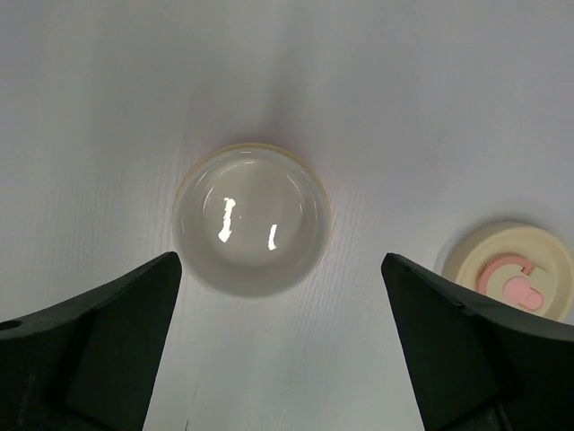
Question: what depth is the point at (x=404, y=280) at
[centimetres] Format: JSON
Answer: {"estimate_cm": 12.7}

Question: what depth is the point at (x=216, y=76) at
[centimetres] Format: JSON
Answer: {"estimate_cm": 27.5}

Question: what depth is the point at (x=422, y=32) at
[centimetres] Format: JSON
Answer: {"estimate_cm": 27.9}

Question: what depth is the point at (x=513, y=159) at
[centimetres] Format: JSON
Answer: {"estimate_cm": 30.2}

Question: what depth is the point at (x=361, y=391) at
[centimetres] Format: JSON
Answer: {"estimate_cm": 33.4}

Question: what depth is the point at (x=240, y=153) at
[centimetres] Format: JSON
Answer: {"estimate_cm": 26.3}

